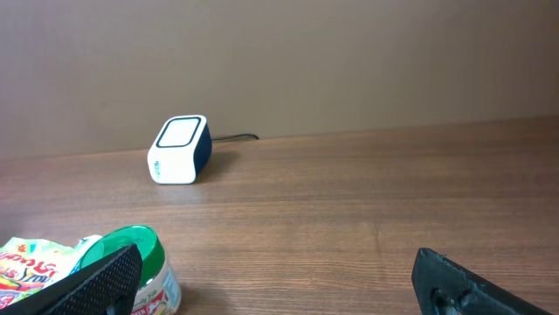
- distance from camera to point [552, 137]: 48 centimeters
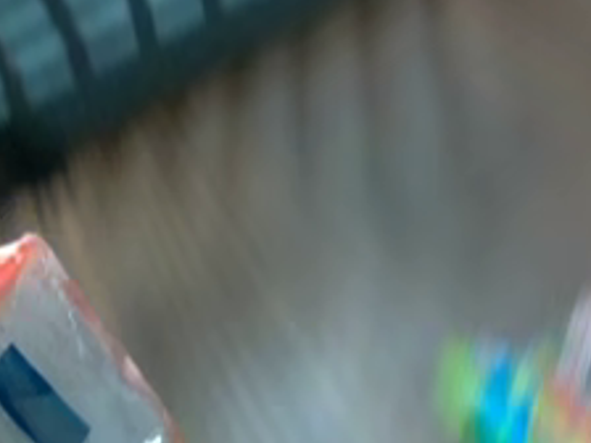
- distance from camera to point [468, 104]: 38 centimeters
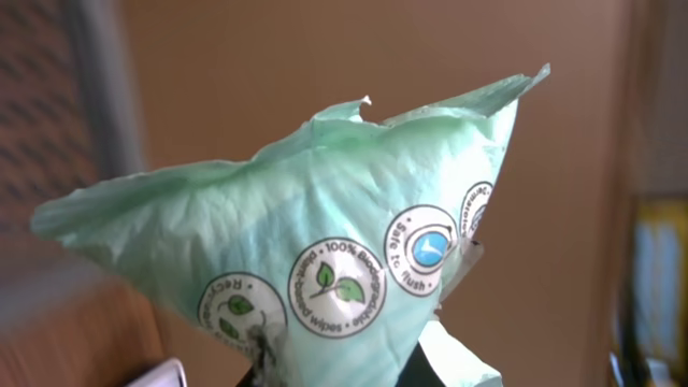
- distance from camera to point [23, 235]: 46 centimeters
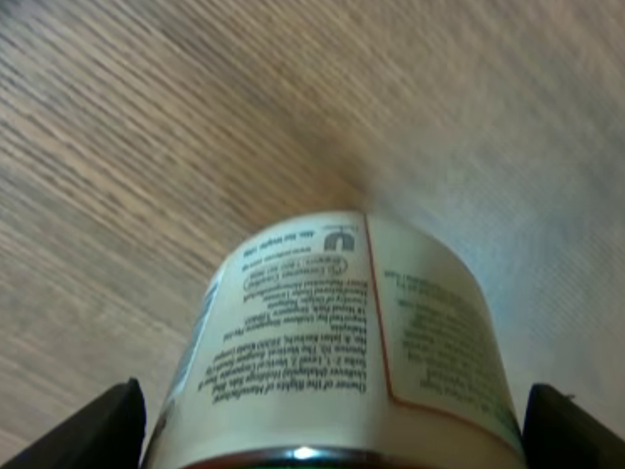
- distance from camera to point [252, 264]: 9 centimeters
